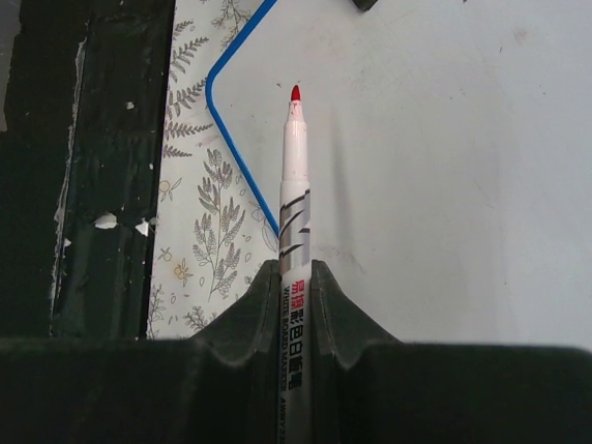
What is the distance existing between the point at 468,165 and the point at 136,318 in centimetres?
23.8

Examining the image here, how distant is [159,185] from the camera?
0.983 feet

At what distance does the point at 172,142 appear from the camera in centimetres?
30.5

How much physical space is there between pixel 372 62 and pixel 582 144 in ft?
0.320

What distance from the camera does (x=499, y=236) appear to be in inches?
7.31

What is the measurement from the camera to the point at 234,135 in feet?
0.900

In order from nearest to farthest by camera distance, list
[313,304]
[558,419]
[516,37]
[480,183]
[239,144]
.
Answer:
[558,419], [313,304], [516,37], [480,183], [239,144]

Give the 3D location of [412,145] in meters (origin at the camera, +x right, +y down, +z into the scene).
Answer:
(0.057, -0.037, 0.197)

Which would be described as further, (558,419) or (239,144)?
(239,144)

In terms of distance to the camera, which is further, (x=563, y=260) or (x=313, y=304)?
(x=563, y=260)

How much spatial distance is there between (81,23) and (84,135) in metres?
0.094

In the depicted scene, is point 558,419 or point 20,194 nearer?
point 558,419

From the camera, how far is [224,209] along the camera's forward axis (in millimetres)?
298

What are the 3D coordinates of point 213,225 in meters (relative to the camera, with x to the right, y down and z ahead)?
(-0.060, 0.002, 0.296)

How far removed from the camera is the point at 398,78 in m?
0.191

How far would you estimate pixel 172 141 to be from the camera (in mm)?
305

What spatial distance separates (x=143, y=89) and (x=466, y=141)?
245 millimetres

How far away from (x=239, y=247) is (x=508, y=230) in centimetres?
17.7

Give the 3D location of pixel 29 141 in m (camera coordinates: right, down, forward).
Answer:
(-0.201, -0.061, 0.306)

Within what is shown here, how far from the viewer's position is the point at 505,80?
16.4 cm

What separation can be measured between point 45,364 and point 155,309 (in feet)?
0.892

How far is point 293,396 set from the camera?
0.319ft

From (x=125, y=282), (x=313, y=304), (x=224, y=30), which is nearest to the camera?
(x=313, y=304)
